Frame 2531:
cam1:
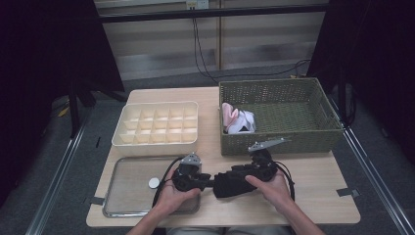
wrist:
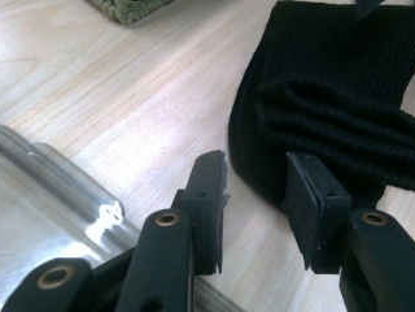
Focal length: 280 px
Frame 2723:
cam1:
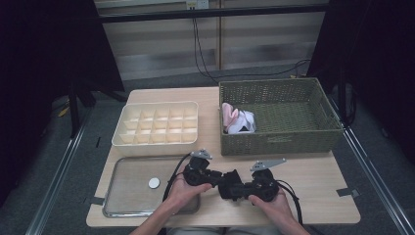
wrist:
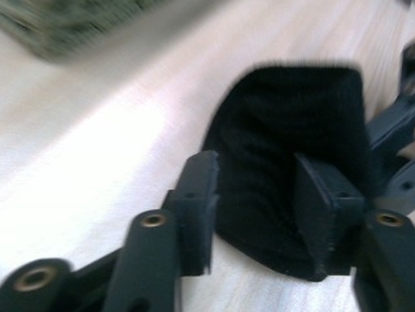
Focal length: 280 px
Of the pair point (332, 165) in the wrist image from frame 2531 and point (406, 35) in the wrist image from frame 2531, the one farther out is point (406, 35) in the wrist image from frame 2531.
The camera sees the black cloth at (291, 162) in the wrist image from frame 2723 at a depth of 9 cm.
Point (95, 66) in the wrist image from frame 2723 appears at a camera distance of 13 cm.
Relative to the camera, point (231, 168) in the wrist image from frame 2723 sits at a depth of 10 cm.
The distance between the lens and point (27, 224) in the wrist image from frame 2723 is 10 cm.
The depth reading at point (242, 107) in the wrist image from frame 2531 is 12 cm.
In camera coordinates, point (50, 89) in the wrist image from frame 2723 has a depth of 12 cm.
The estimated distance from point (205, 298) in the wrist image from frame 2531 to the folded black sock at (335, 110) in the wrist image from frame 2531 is 8 cm.
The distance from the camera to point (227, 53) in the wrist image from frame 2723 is 17 cm.
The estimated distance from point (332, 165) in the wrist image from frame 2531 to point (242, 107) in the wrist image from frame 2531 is 4 cm.
